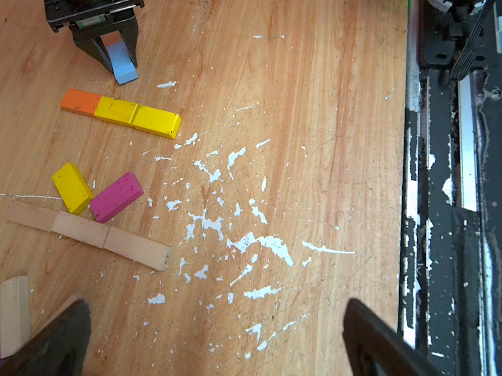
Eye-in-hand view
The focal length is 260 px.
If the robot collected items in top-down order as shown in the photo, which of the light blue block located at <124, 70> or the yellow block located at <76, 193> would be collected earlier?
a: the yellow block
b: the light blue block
b
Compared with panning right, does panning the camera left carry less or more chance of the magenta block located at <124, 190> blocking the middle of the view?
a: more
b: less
a
